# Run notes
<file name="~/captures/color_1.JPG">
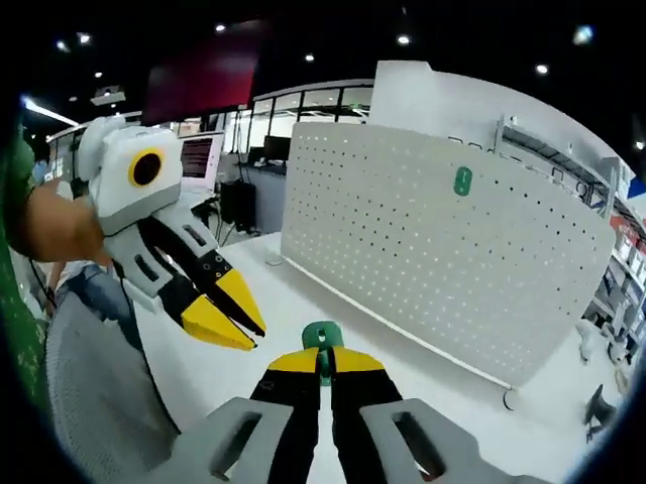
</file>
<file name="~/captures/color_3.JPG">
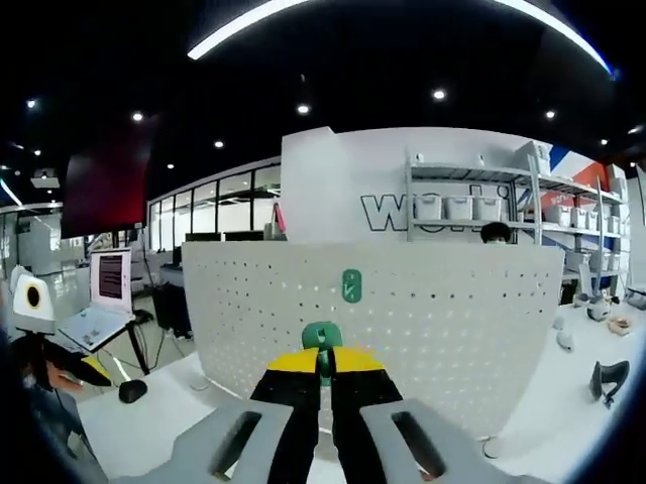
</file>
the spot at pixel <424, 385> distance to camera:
241 millimetres
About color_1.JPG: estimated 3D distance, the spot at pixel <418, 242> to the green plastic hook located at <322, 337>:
274 millimetres
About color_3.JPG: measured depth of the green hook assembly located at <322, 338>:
127 millimetres
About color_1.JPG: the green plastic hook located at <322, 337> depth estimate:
126 millimetres
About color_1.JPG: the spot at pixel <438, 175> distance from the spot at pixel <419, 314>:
252 millimetres
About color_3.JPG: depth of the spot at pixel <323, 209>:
2701 millimetres
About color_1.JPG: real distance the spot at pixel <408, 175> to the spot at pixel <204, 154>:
719 millimetres
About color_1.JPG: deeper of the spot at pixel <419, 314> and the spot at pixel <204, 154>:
The spot at pixel <204, 154>
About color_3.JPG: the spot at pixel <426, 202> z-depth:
1885 millimetres
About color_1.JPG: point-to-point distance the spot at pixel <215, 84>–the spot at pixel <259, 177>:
1996 millimetres
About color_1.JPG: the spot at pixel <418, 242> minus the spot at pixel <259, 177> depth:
-2017 millimetres
